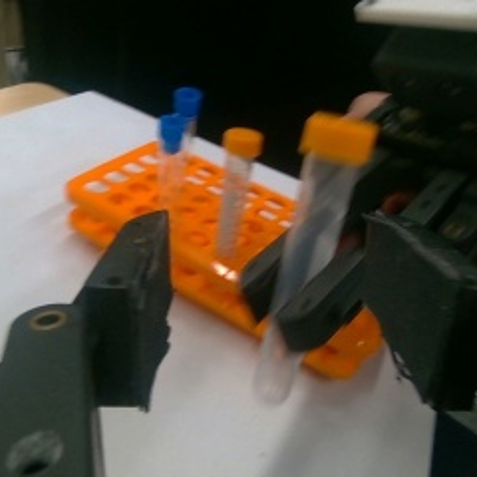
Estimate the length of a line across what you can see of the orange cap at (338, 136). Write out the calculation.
Actual size ≈ 1.3 cm
Edges: (333, 159), (344, 117)
Size in pixels = √((344 - 333)² + (159 - 117)²) = 43 px
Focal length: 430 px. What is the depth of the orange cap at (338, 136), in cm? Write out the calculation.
Distance = focal length · actual size / size in pixels = 430 · 1.3 / 43 = 13.0 cm
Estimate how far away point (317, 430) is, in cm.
25.6
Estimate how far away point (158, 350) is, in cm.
8.7
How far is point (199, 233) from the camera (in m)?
0.306
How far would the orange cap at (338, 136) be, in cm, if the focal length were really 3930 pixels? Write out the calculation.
Distance = focal length · actual size / size in pixels = 3930 · 1.3 / 43 = 118.8 cm
